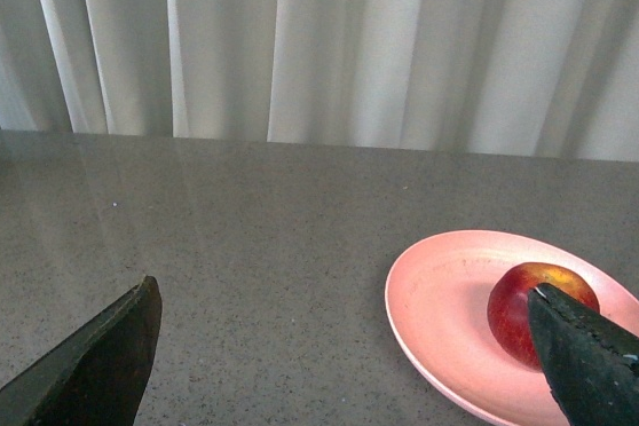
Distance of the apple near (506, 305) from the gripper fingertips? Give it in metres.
0.308 metres.
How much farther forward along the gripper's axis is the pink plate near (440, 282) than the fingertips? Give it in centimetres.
27.4 centimetres.
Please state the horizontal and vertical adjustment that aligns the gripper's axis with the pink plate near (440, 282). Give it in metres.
0.133 metres right / 0.228 metres down.
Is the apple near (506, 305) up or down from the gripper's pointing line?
Down.
